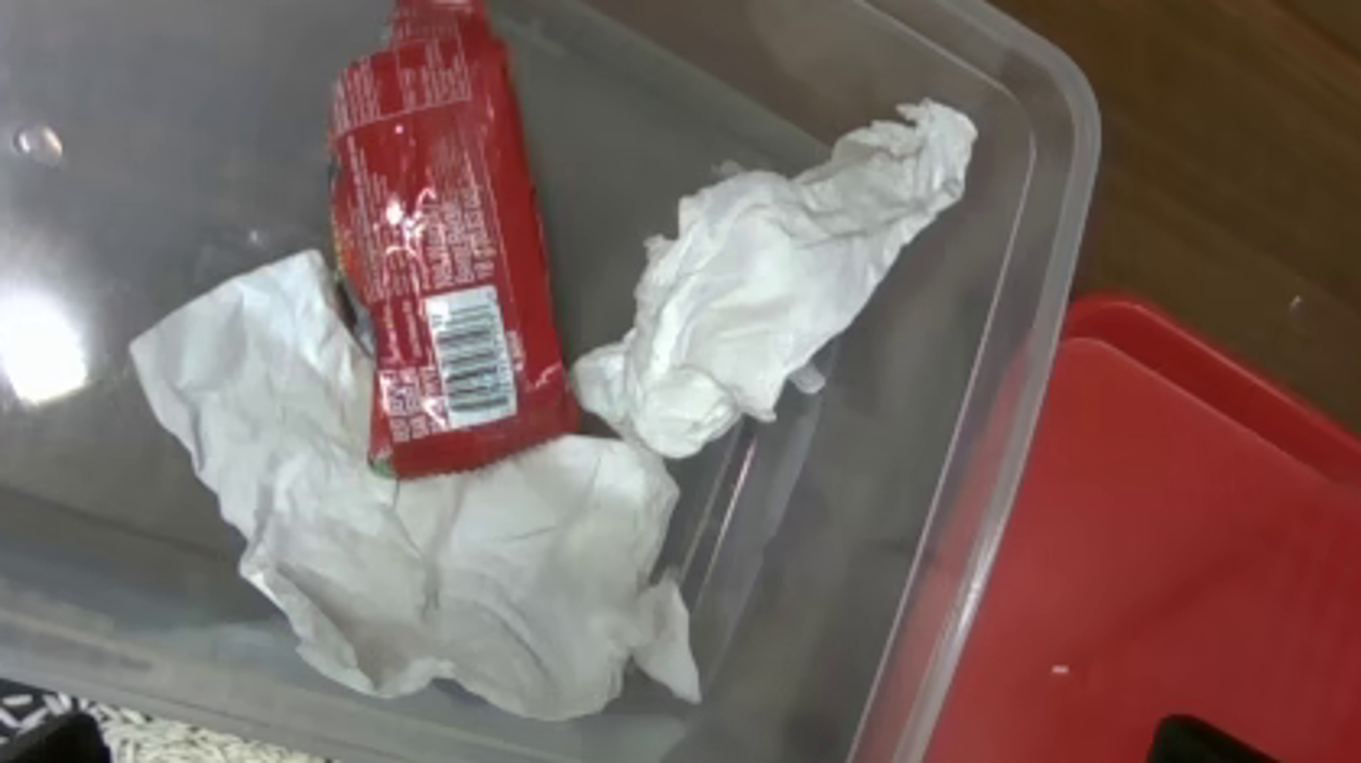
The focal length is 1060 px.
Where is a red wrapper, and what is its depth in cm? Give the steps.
Location: (433, 215)
Edge pixels: (340, 248), (534, 210)
Size in pixels = sqrt((534 - 340)^2 + (248 - 210)^2) = 198 px
Real size ≈ 4.7 cm
Distance = focal length * real size / size in pixels = 1060 * 4.7 / 198 = 25.2 cm
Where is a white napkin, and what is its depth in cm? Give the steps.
Location: (462, 576)
Edge pixels: (130, 348), (697, 692)
Size in pixels = sqrt((697 - 130)^2 + (692 - 348)^2) = 663 px
Real size ≈ 16.5 cm
Distance = focal length * real size / size in pixels = 1060 * 16.5 / 663 = 26.4 cm
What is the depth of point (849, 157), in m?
0.272
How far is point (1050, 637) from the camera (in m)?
0.359
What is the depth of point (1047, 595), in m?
0.358
